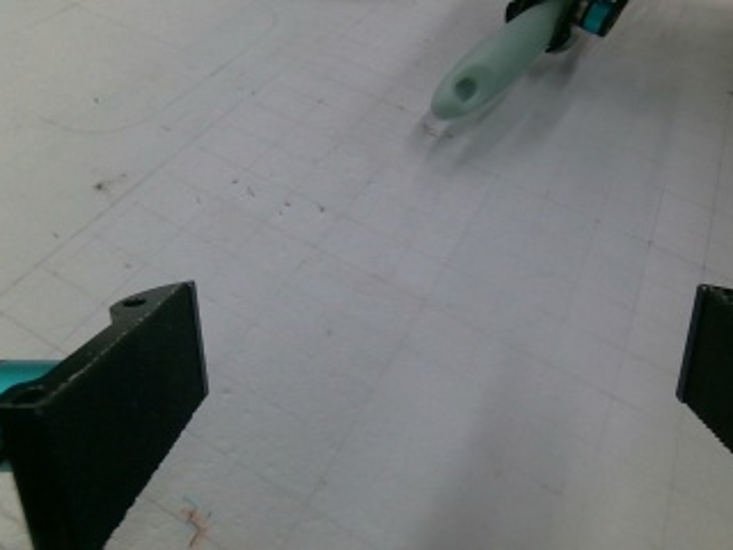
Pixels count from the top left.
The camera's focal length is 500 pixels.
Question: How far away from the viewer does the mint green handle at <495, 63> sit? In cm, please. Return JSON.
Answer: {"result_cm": 23.1}

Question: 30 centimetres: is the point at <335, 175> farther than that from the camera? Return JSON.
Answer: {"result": false}

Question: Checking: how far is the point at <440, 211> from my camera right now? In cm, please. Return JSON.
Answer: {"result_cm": 21.1}

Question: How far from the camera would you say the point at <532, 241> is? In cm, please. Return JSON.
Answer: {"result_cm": 20.5}

